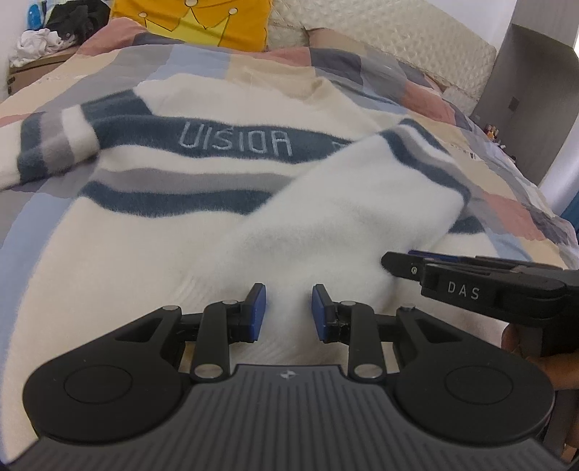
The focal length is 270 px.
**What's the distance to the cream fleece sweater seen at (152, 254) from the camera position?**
Approximately 0.163 m.

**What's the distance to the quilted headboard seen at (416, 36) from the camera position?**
Approximately 0.921 m.

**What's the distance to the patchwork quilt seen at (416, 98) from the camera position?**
Approximately 0.788 m.

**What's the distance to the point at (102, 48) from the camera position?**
Approximately 0.524 m.

